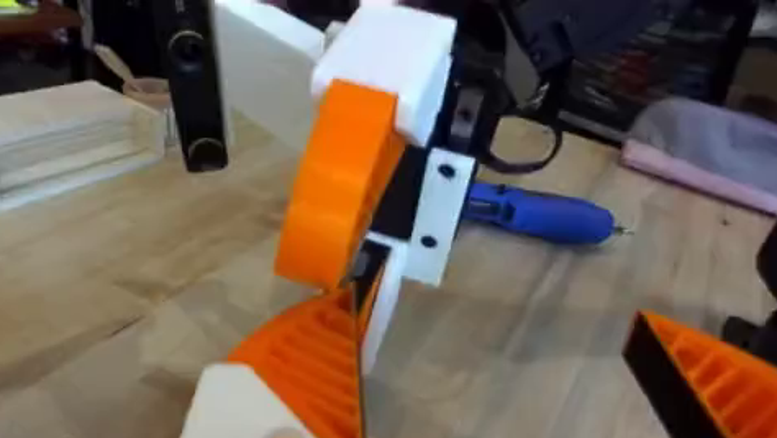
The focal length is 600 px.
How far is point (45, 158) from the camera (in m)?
0.553
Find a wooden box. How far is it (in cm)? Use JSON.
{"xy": [15, 148], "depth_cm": 52.6}
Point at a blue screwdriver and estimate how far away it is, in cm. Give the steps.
Pixel: (564, 220)
Edge pixels: (543, 237), (551, 194)
Apparent size = sqrt((551 - 543)^2 + (237 - 194)^2) = 44 px
True size ≈ 4.5 cm
Distance from the camera = focal length * true size / apparent size = 600 * 4.5 / 44 = 61.4 cm
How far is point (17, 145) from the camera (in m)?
0.526
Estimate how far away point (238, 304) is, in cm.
46.6
